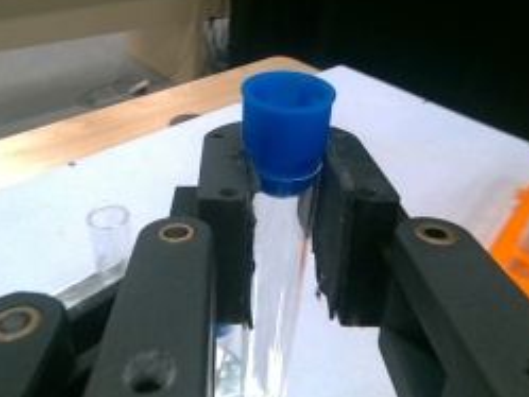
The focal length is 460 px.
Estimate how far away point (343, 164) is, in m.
0.089
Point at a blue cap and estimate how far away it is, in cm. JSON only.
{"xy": [287, 130], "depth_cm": 8.9}
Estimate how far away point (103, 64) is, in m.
2.180
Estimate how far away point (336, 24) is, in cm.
136.6
